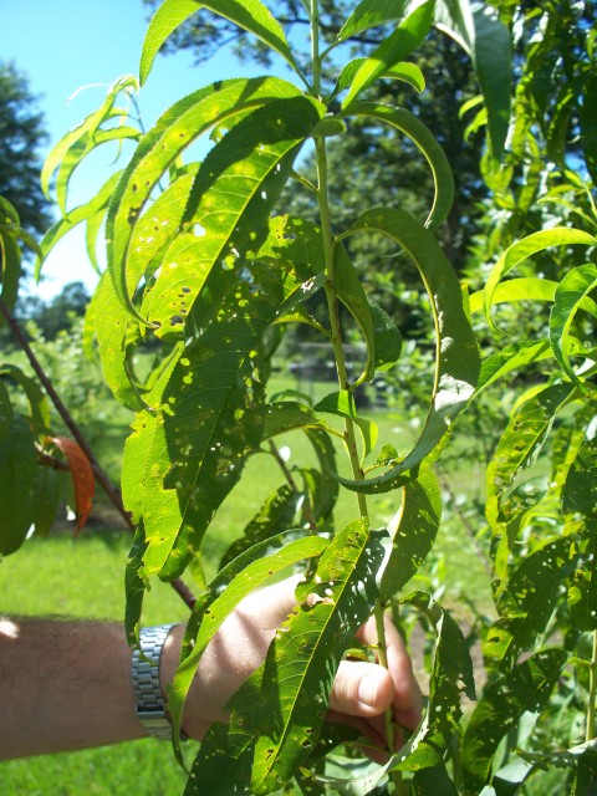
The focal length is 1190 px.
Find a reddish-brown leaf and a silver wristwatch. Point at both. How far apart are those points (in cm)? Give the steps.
Reddish-brown leaf: at (78, 476), depth ≈ 81.8 cm
Silver wristwatch: at (151, 680), depth ≈ 75.9 cm
Offset across the image ≈ 13.8 cm
Depth offset = 81.8 − 75.9 = 5.9 cm
Total distance = √(offset across the image² + depth offset²) = √(13.8² + 5.9²) = 15.0 cm
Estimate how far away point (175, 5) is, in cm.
51.4
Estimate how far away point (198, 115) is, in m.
0.49
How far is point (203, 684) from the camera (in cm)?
70.8
